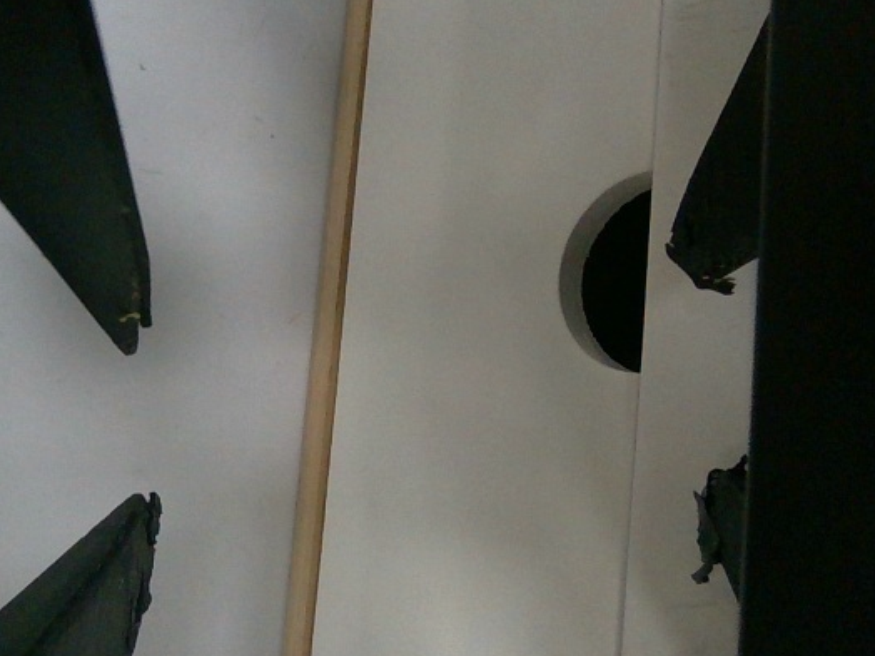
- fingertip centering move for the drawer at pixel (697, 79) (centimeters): right: 5.4, then up: 5.3
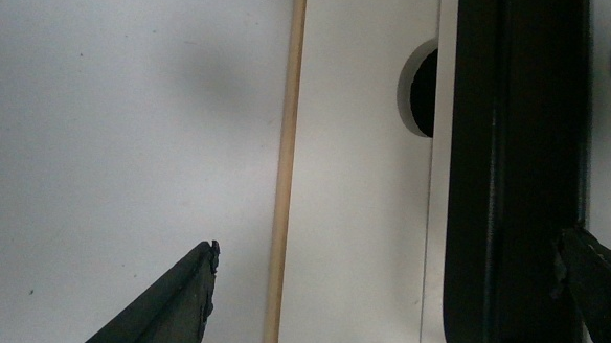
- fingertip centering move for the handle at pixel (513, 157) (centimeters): right: 3.6, then up: 1.6
